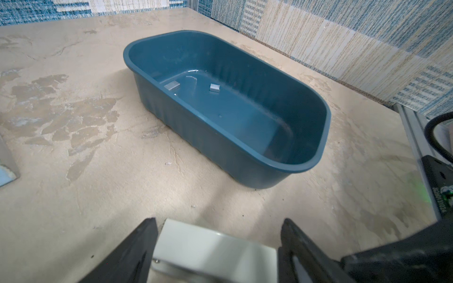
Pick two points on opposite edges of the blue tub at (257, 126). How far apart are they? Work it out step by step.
Actual size ≈ 24.2 cm
Opposite edges: (150, 37), (314, 165)
Apparent size = sqrt((314 - 150)^2 + (165 - 37)^2) = 208 px
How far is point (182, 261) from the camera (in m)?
0.101
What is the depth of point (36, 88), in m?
0.207
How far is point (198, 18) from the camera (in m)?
0.517
